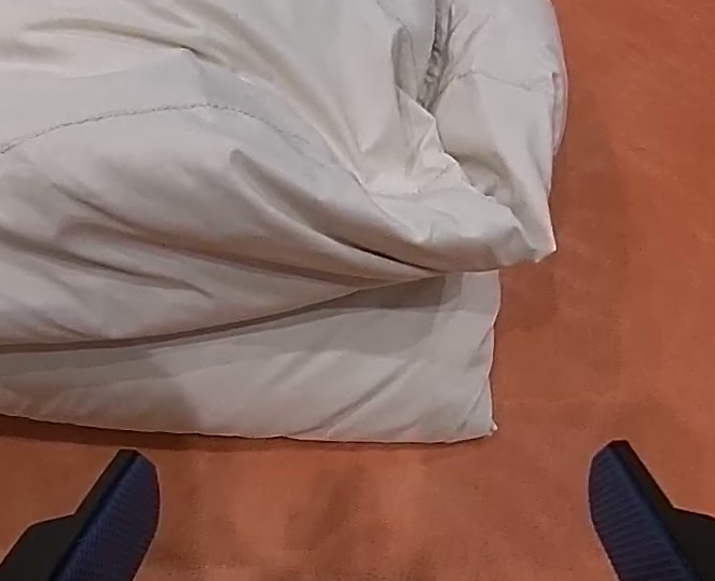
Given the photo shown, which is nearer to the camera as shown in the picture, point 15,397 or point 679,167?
point 15,397

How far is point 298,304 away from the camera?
20.5cm

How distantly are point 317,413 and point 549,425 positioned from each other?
0.084m

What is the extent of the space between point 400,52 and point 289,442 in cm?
14.2

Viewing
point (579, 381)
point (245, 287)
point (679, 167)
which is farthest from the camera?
point (679, 167)

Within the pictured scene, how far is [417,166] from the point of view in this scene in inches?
8.12

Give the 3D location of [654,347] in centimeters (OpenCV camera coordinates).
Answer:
(12.0, 2.3, 25.1)

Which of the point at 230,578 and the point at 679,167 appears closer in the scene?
the point at 230,578

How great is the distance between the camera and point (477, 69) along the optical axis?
0.233 m

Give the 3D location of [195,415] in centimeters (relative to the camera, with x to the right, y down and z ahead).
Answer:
(-5.6, 4.3, 22.3)

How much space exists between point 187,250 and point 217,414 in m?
0.064

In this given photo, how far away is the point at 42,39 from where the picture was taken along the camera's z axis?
0.642 feet

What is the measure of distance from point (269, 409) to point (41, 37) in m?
0.149

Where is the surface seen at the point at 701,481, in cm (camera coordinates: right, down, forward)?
(12.6, 7.1, 21.5)

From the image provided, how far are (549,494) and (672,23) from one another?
0.355 metres

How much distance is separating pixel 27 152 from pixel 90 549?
0.415 feet

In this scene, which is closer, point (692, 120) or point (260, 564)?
point (260, 564)

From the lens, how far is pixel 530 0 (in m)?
0.266

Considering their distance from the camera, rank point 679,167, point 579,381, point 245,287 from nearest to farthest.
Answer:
point 245,287, point 579,381, point 679,167

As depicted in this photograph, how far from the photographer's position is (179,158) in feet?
0.557

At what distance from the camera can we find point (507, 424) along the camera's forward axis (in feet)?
0.762

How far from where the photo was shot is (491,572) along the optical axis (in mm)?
201

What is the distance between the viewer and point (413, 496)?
0.216m
